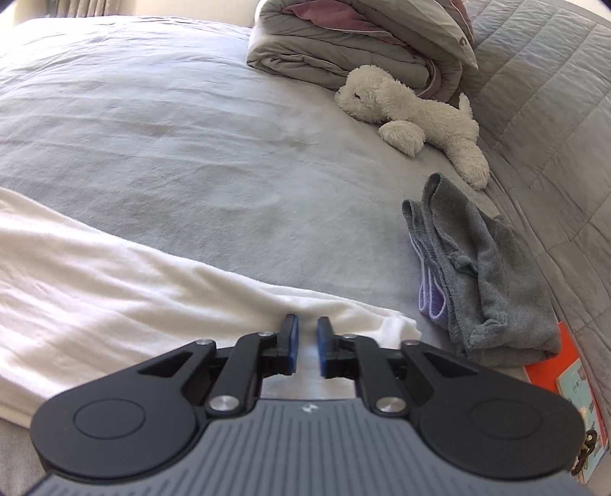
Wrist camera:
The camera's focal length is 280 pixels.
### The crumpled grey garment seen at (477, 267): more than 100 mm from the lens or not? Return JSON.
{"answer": true}

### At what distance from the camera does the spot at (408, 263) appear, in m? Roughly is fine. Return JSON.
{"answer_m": 0.25}

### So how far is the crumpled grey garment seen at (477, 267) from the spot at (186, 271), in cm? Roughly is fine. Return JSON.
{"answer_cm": 21}

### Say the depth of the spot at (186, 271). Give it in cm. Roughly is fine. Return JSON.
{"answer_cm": 15}

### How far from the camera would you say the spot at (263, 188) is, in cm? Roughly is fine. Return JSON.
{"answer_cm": 25}

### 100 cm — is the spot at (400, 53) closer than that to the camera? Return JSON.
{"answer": true}

